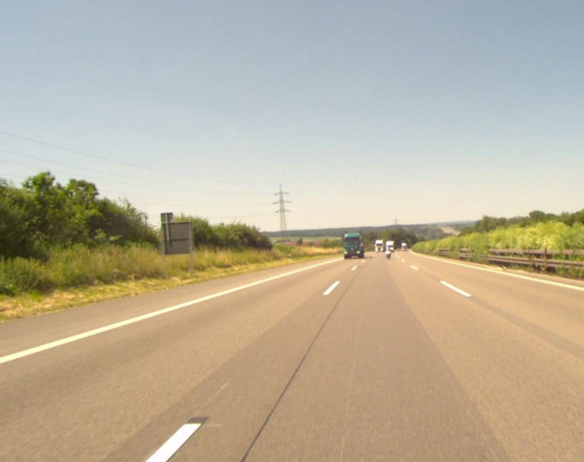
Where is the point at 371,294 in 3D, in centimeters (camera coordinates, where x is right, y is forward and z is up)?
(283, 1613, -219)

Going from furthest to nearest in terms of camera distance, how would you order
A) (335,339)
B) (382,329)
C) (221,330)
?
1. (221,330)
2. (382,329)
3. (335,339)

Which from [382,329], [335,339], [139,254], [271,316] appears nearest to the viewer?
[335,339]

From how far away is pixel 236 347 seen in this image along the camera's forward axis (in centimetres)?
864

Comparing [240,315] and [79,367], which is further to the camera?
[240,315]

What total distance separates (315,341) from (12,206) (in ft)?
68.8

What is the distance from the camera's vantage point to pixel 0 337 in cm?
1144

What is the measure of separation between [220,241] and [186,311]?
113 ft

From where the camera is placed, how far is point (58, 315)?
1526 centimetres

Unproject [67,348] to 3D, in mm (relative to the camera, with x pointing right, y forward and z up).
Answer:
(-3962, 9725, -2178)

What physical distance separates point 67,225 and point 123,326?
53.8ft

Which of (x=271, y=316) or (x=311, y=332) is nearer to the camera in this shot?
(x=311, y=332)

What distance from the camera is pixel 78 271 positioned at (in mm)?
22912

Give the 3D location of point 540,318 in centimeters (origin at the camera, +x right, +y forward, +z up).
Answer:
(541, 957, -189)

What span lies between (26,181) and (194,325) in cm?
1823

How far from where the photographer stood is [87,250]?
1026 inches

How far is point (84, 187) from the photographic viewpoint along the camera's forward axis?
3117 cm

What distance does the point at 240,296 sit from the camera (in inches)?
707

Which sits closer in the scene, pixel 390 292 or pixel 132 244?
pixel 390 292

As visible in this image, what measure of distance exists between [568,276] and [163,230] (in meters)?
27.2

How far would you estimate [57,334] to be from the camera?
11.5 meters

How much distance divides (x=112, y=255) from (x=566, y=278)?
22502 mm

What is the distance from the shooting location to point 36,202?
26.2 metres
